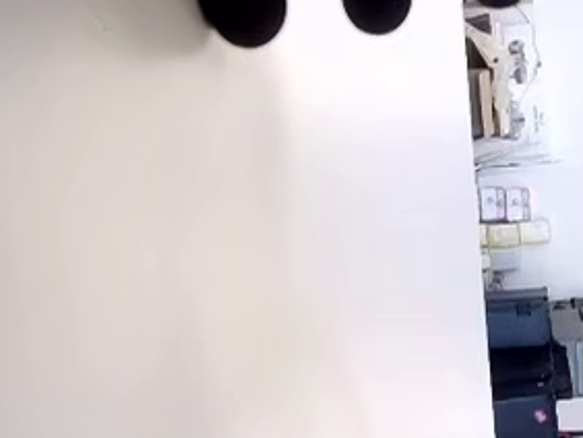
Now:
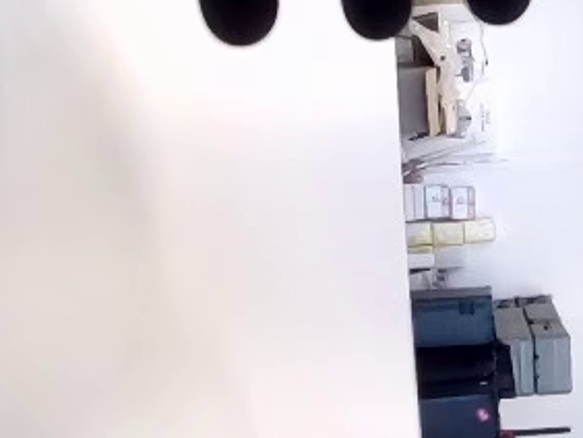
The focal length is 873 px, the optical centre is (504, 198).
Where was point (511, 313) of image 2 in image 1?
[567, 314]
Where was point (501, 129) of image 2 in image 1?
[554, 130]
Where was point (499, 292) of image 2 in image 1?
[555, 293]
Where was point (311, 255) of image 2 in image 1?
[410, 251]
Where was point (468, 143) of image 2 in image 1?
[522, 144]
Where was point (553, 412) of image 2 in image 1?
out of view
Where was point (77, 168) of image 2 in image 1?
[218, 151]
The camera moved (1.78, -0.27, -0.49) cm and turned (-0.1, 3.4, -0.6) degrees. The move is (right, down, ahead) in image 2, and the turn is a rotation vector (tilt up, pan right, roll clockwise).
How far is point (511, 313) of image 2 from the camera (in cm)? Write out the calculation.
Match in image 1: (567, 314)
Lens distortion: small
Without the rotation = (567, 314) rotated by (0.1, -3.4, 0.6) degrees = (514, 313)
Parallax in x = 514 - 511 = 3 px, too small to triangulate
Depth: about 400.9 cm
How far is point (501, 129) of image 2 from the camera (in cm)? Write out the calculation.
Match in image 1: (554, 130)
Lens distortion: small
Without the rotation = (554, 130) rotated by (0.1, -3.4, 0.6) degrees = (503, 129)
Parallax in x = 503 - 501 = 2 px, too small to triangulate
Depth: about 413.8 cm
